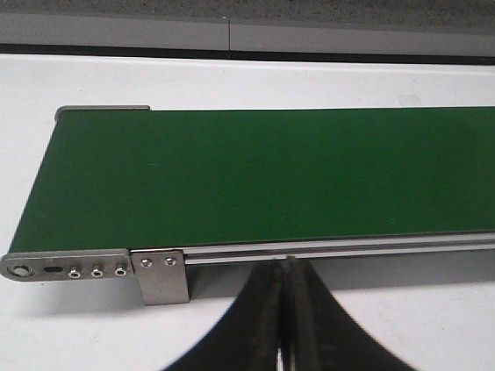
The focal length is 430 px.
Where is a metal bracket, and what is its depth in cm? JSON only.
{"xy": [159, 267], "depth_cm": 29.7}
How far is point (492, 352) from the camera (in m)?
0.329
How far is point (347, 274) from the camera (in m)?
0.366
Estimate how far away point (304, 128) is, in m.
0.384
